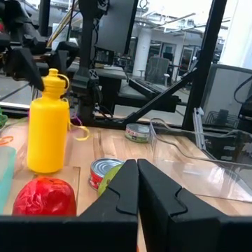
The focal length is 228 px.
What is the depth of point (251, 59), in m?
3.877
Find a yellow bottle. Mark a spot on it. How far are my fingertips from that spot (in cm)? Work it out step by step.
Where the fingertips would meet: at (137, 168), depth ≈ 11.0 cm
Yellow bottle: at (48, 129), depth ≈ 40.9 cm
Forward = object depth - fingertip depth = 40.9 - 11.0 = 29.9 cm
Right of the fingertips ≈ -13.3 cm
Down from the fingertips ≈ -1.7 cm
Total distance = √(forward² + right² + down²) = √(29.9² + (-13.3)² + (-1.7)²) = 32.8 cm
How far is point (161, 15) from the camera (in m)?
4.569
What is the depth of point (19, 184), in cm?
40.1
